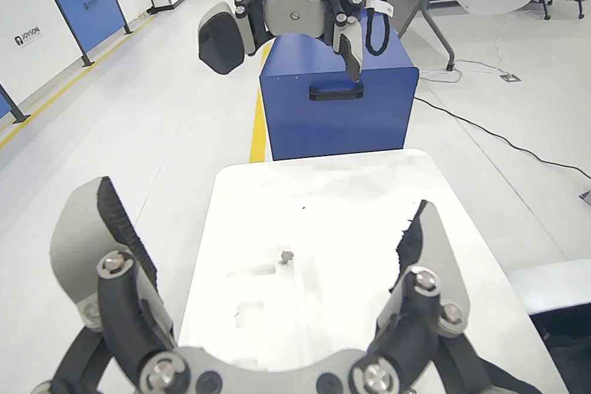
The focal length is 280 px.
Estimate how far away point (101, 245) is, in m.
0.086
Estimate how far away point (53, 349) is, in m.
1.099
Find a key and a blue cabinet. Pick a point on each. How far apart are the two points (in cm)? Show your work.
Key: at (285, 256), depth: about 54.8 cm
Blue cabinet: at (337, 107), depth: about 76.7 cm
Gap across the image: about 38.3 cm
Depth gap = 76.7 - 54.8 = 21.9 cm
Straight-line distance = sqrt(gap across the image^2 + depth gap^2) = sqrt(38.3^2 + 21.9^2) = 44.1 cm
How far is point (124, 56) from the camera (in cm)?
377.2
